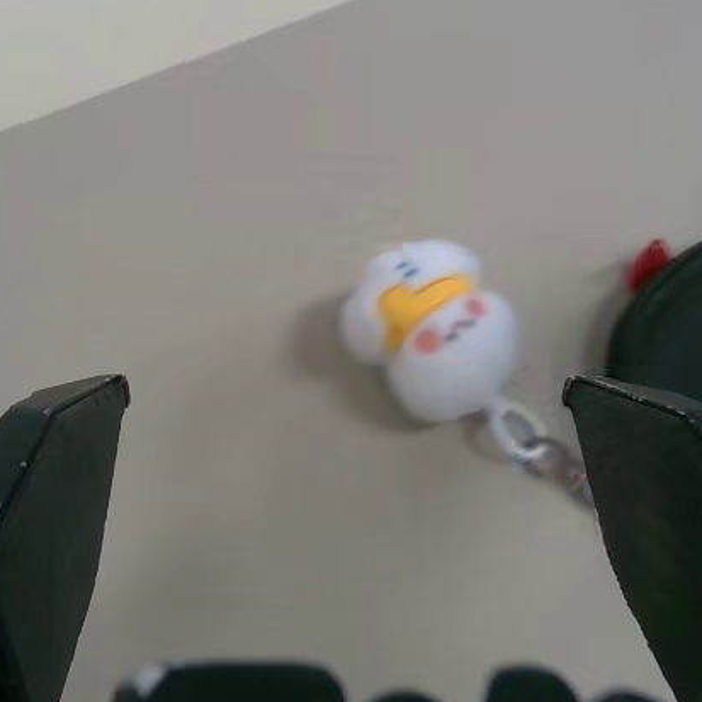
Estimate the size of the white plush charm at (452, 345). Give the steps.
Physical size ≈ 6.5 cm
Opposite edges: (372, 260), (499, 395)
Apparent size = √((499 - 372)² + (395 - 260)²) = 185 px
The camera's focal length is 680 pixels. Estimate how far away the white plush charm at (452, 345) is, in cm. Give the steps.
Depth = focal length · physical size / apparent size = 680 · 6.5 / 185 = 23.9 cm
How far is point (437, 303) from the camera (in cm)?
22.3
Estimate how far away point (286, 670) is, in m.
0.056
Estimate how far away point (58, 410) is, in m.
0.078
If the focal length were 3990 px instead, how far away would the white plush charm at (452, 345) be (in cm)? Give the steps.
Depth = focal length · physical size / apparent size = 3990 · 6.5 / 185 = 140.2 cm
